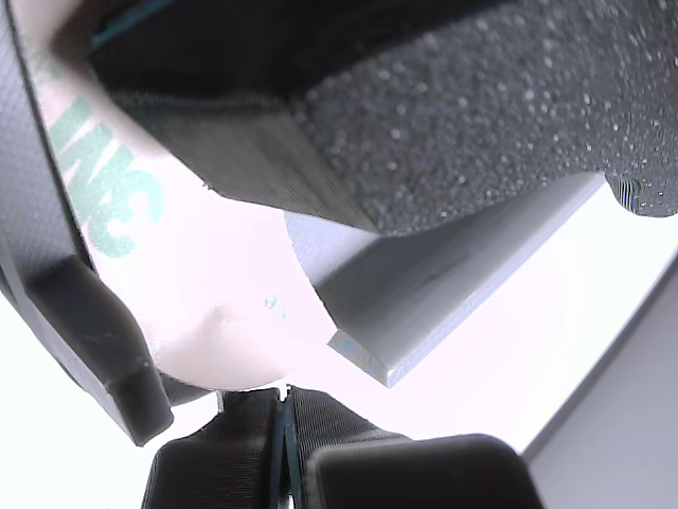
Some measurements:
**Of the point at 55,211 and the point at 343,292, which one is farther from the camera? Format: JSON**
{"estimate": "point at 343,292"}

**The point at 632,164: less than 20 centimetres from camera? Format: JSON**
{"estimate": true}

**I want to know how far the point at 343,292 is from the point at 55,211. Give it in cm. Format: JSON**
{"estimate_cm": 6.2}

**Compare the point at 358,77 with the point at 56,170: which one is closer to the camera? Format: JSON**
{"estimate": "point at 358,77"}

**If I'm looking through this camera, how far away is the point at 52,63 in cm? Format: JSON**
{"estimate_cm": 6.9}

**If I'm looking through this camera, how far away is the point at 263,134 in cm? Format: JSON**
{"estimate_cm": 6.1}

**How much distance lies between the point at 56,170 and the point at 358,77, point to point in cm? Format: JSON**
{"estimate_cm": 4.3}

